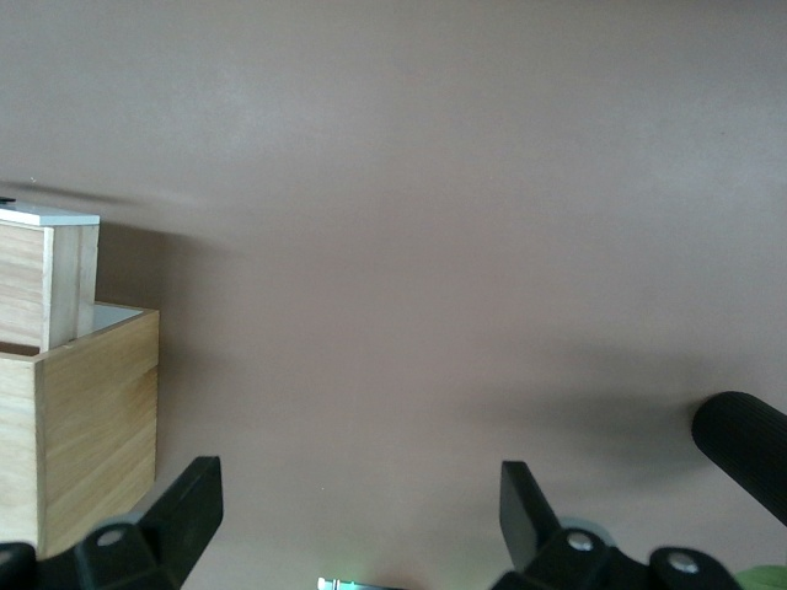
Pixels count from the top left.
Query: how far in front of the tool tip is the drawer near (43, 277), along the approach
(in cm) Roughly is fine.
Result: approximately 27 centimetres
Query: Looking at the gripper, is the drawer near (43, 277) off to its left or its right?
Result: left
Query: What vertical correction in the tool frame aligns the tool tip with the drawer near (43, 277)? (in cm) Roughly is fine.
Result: 5 centimetres up
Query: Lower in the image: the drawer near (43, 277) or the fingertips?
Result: the fingertips
